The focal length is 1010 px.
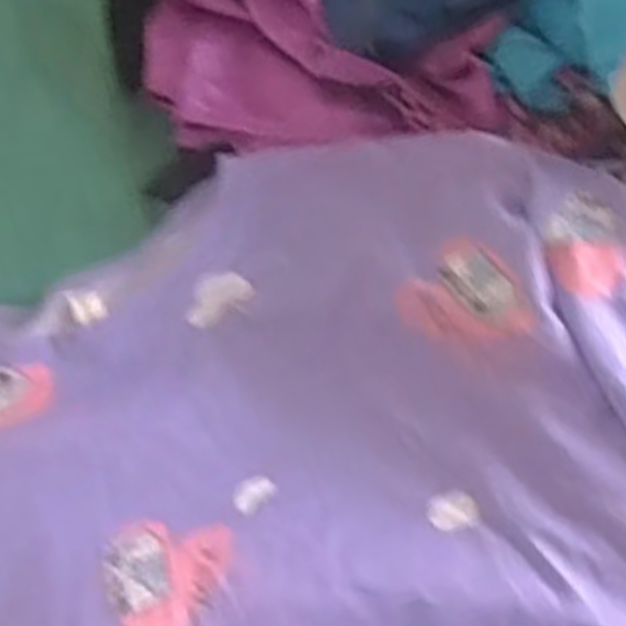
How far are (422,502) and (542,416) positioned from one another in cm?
7.2

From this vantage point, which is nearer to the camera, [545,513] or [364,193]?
[545,513]

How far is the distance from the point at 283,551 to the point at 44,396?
159 millimetres

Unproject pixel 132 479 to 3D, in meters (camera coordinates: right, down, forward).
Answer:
(-0.089, 0.082, 0.520)

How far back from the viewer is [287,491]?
0.509 metres

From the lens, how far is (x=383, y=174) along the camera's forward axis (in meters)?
0.551

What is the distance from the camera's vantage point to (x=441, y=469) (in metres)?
0.500

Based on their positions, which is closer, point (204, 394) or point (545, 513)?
point (545, 513)

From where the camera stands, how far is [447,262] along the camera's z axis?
50.2cm

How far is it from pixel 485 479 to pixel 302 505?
0.090m

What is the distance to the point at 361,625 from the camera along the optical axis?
46.2 cm

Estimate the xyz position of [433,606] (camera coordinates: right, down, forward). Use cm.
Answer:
(5.4, 13.0, 45.7)

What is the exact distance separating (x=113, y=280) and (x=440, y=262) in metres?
0.187

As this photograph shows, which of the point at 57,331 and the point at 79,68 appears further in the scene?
the point at 79,68

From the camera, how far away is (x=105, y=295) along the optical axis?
565 mm

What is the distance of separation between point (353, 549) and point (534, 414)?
10.7cm

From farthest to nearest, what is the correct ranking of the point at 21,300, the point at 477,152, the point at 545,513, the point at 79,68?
the point at 79,68 → the point at 21,300 → the point at 477,152 → the point at 545,513

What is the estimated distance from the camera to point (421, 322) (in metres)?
0.513

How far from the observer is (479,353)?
49.8 centimetres

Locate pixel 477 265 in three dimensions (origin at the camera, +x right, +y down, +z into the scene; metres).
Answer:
(0.081, -0.023, 0.493)

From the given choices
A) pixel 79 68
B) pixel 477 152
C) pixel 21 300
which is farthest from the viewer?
pixel 79 68

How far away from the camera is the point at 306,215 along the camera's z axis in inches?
22.09
